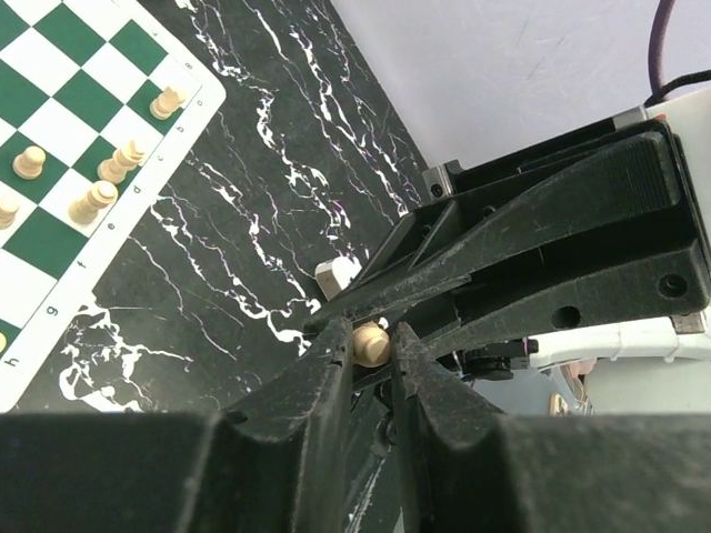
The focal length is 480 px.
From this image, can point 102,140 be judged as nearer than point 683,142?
No

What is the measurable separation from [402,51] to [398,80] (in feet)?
0.128

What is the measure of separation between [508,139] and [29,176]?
574 millimetres

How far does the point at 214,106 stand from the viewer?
1.486ft

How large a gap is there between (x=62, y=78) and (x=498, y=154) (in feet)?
1.790

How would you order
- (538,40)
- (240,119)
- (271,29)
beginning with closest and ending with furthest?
1. (240,119)
2. (271,29)
3. (538,40)

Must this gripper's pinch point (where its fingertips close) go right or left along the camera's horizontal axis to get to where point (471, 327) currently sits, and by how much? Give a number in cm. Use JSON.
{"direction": "right", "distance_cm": 3.3}

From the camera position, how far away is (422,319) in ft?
0.528

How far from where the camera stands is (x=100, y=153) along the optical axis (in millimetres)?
364

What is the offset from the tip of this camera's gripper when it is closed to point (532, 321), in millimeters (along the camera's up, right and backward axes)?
(1, 54, -6)

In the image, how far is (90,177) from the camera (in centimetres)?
35.5

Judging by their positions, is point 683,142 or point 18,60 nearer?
point 683,142

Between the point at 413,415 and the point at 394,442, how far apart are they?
0.468m

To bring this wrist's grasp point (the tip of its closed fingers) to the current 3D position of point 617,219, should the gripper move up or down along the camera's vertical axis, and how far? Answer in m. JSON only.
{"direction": "up", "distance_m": 0.034}

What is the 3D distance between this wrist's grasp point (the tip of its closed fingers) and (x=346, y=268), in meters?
0.345

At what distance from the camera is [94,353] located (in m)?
0.331

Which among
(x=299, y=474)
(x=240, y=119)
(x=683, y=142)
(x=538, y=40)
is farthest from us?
(x=538, y=40)

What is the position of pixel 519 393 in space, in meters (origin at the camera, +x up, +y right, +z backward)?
(-0.202, 0.261, -0.749)

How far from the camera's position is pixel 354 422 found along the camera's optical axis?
486 millimetres

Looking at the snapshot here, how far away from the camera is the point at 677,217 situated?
14.2 centimetres

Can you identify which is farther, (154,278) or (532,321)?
(154,278)

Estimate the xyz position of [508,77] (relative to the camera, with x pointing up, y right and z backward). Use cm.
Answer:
(25.1, 20.3, -62.8)

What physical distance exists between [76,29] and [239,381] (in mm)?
301

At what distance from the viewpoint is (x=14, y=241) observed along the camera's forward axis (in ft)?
1.024

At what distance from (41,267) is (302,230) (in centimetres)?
23.7

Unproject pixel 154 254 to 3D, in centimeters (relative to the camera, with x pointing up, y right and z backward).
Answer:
(0.9, -15.4, -37.7)

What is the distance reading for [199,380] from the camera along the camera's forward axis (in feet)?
1.246
